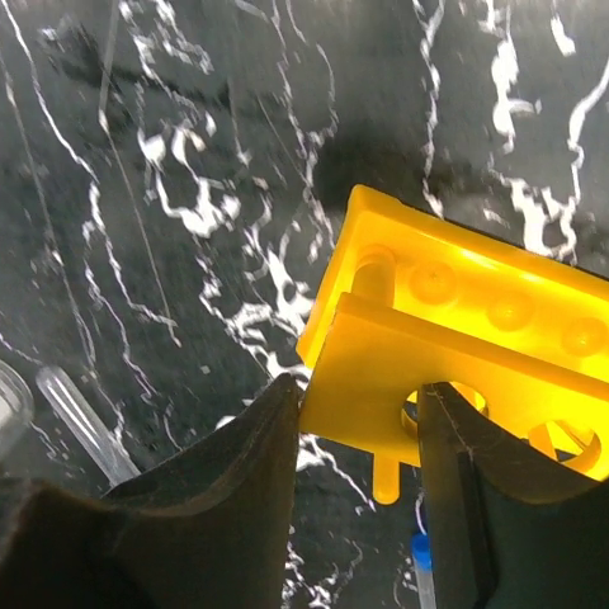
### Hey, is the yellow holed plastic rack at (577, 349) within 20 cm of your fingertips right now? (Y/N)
Y

